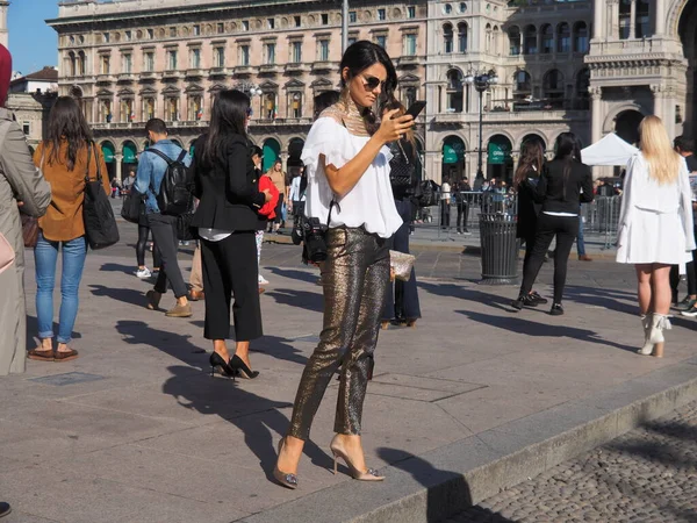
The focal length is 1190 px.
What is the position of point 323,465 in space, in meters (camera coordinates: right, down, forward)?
(-0.10, 0.81, 4.77)

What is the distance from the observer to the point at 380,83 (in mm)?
4477

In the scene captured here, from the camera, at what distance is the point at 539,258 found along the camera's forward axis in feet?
36.4

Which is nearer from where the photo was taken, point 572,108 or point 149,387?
point 149,387

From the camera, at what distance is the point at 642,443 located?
6.00m

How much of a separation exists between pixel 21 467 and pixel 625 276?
40.6 feet

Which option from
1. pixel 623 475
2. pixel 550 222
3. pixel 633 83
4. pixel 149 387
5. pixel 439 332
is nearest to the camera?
pixel 623 475

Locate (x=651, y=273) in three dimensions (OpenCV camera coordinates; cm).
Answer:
(217, 9, 854)

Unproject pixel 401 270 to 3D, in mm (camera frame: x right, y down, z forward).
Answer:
(228, 38, 5137)

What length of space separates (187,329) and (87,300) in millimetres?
2102

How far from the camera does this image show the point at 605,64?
216ft

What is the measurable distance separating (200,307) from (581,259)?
10.6 meters

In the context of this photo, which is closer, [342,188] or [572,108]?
[342,188]

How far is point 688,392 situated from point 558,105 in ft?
217

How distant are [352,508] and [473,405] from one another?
6.76 feet

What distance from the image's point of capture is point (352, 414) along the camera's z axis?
4535 mm

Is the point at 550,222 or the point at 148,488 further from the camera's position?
the point at 550,222

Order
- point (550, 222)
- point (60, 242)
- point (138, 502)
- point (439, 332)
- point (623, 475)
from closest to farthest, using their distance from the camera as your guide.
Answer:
point (138, 502)
point (623, 475)
point (60, 242)
point (439, 332)
point (550, 222)

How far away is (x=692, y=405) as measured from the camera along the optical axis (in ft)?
23.2

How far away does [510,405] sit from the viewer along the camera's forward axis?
20.1ft

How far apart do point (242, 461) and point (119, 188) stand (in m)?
76.5

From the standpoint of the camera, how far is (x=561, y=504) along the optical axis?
15.8 feet

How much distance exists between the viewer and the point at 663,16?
6419cm
